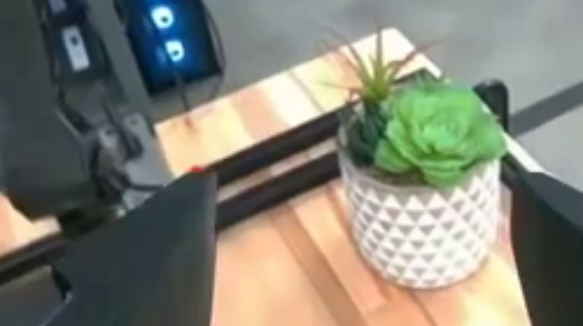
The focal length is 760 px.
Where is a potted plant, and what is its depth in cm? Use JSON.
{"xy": [418, 133], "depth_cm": 58.3}
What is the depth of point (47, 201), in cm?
61.8
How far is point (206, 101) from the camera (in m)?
2.290
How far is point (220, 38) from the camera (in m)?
2.559
